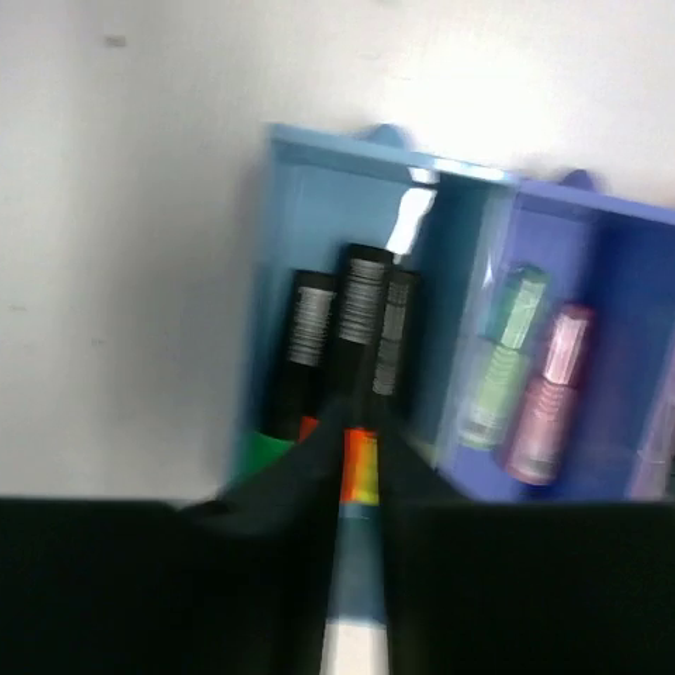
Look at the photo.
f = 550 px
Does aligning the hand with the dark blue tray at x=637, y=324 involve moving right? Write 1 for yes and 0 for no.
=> 1
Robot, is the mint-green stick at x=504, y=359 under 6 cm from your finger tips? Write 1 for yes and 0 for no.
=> 0
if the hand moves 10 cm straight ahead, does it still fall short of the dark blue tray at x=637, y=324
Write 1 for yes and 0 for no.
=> 0
